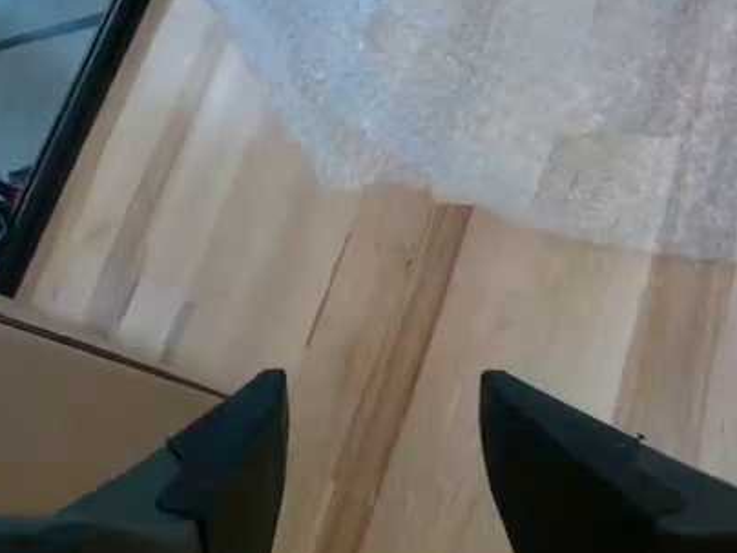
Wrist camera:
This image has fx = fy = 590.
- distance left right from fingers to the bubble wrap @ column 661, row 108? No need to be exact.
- right 104mm
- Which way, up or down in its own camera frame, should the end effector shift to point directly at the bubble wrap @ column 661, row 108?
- up
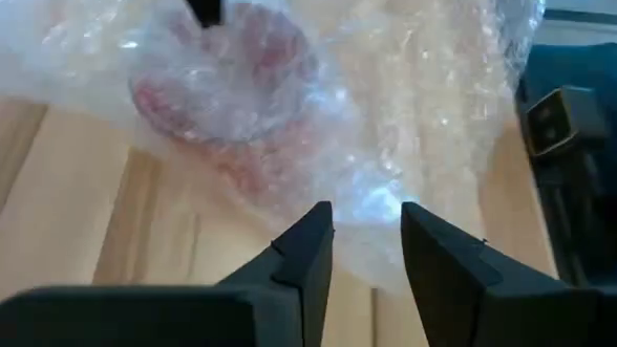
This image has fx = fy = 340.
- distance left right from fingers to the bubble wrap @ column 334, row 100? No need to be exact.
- left 15mm
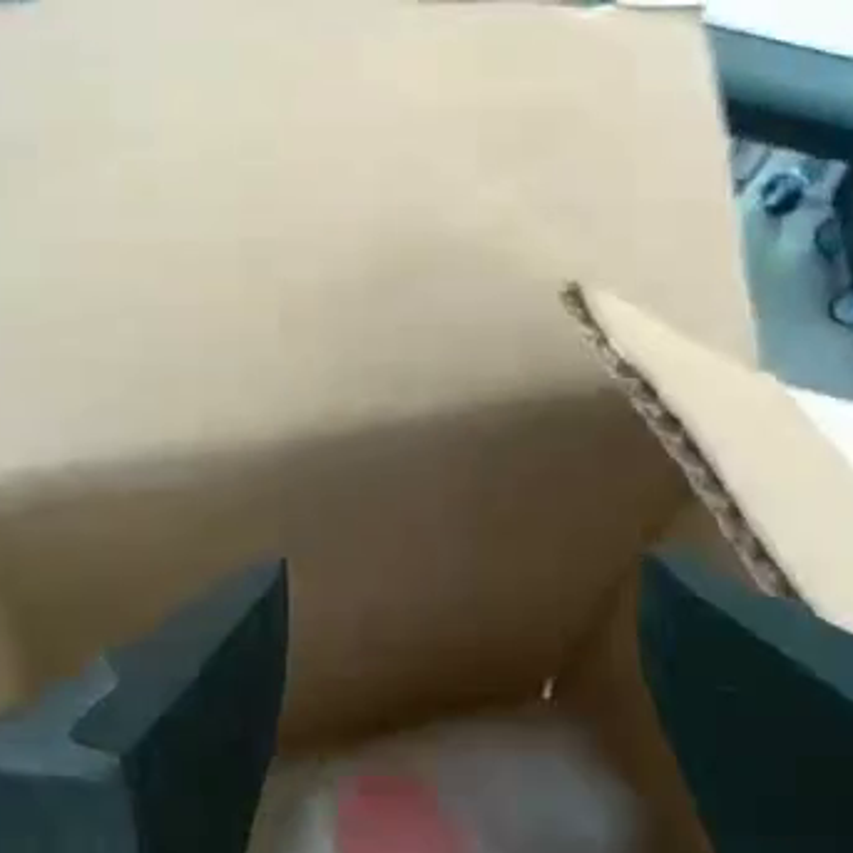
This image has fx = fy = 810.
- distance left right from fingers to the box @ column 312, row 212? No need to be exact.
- left 31mm
